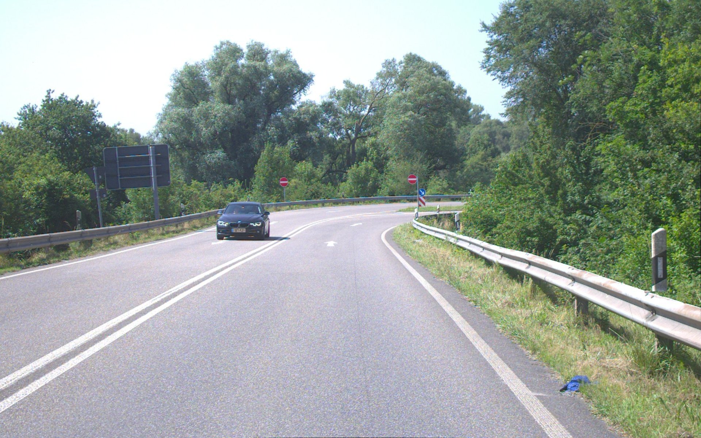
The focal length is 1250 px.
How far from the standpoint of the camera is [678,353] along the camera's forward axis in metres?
10.6

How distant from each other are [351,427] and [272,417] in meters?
0.62

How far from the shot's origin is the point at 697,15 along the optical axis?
51.8 m

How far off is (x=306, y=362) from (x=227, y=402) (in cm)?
224

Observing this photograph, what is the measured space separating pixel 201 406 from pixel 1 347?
4231 mm

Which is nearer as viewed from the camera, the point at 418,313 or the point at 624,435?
the point at 624,435

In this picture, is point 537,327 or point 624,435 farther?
point 537,327

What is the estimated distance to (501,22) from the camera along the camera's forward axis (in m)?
70.5

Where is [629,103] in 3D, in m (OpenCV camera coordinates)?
(12.66, -4.98, 56.31)

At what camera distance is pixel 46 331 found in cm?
1406

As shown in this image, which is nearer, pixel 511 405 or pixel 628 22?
pixel 511 405

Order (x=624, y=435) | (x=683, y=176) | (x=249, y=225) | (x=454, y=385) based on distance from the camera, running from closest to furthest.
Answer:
(x=624, y=435)
(x=454, y=385)
(x=683, y=176)
(x=249, y=225)

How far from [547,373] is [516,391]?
1157 mm

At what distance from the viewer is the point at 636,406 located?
8.51 metres

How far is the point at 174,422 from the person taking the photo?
27.8ft

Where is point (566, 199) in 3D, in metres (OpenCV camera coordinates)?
(7.62, -0.52, 43.63)

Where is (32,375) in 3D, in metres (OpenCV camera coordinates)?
(-2.70, 1.36, 10.68)

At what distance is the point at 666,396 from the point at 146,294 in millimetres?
10820

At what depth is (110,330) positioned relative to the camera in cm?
1415

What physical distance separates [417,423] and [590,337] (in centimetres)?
573

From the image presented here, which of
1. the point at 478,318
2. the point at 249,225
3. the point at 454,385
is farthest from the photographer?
the point at 249,225

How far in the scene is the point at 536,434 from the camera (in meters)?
8.20

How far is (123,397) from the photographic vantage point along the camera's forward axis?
961 centimetres
